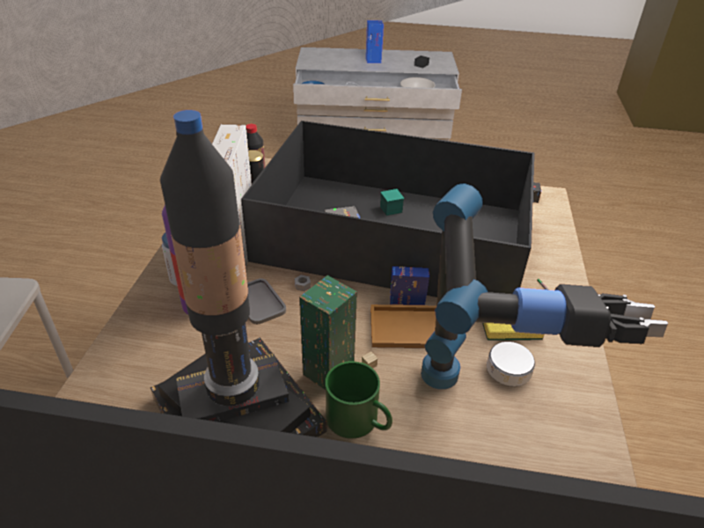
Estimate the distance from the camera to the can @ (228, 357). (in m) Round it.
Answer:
Around 0.86 metres
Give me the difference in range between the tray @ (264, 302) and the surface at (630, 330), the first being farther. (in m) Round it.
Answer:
Around 0.49 metres
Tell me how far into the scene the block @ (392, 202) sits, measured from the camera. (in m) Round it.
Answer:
Around 1.46 metres
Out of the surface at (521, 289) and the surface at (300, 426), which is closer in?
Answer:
The surface at (521, 289)
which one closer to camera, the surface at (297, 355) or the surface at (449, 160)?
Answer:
The surface at (297, 355)
